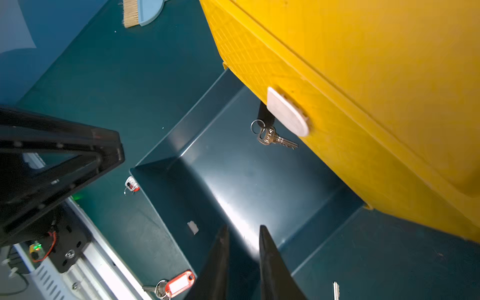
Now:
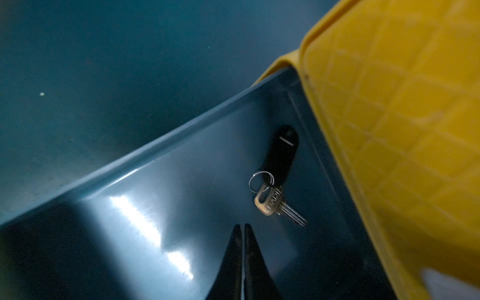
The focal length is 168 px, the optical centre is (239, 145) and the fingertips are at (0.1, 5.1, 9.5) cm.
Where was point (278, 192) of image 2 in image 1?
[271, 131]
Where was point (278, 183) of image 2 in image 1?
[269, 125]
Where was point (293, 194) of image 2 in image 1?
[281, 130]
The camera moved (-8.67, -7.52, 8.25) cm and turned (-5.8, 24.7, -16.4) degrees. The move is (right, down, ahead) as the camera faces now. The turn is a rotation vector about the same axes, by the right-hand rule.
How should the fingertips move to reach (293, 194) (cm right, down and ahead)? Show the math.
Same point in image 1: (281, 130)
Lens distortion: small
With the camera's turn undone = (281, 130) rotated by (5.8, -24.7, 16.4) degrees = (213, 115)
Disparity in x = 213 - 293 = -80 px
Pixels from centre = 213 - 239 = -26 px
Depth = (focal length * move right - pixels from centre * move ahead) / disparity = (168 * (-8.67) - (-26) * 8.25) / (-80) = (-1456.56 - (-214.5)) / (-80) = -1242.06 / (-80) = 15.5 cm
Right of the camera ~ 5.0 cm
Down from the camera ~ 4.3 cm
Offset = (right, down, depth) - fingertips = (5.0, 4.3, 15.5) - (0.1, 5.1, 9.5) = (4.9, -0.8, 6.0) cm
Between the fingers? no
